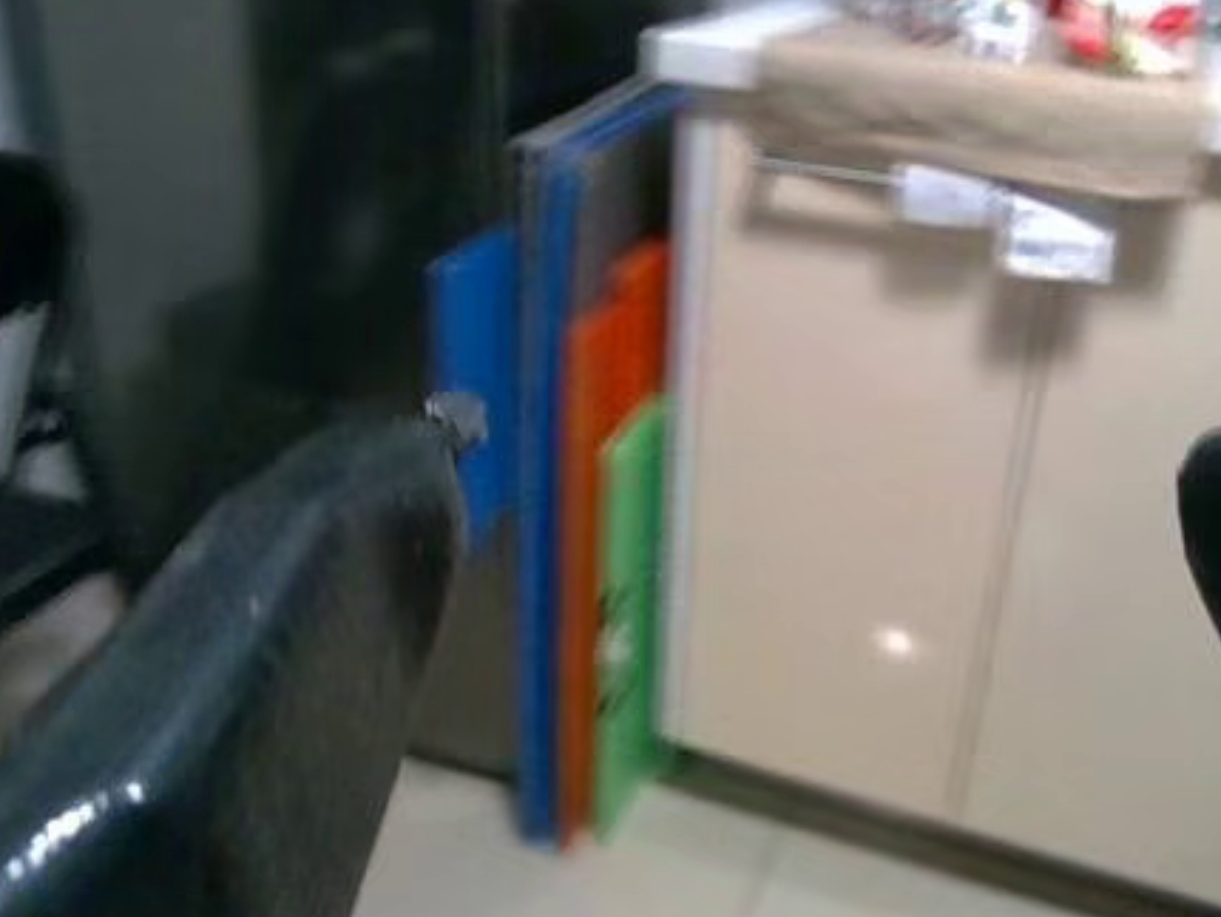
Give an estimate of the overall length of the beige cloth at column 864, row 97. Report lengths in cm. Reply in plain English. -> Around 31.8 centimetres, longest side.
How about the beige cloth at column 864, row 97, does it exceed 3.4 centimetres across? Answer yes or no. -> Yes.
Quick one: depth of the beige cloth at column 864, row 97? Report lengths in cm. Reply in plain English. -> 84.7 centimetres.
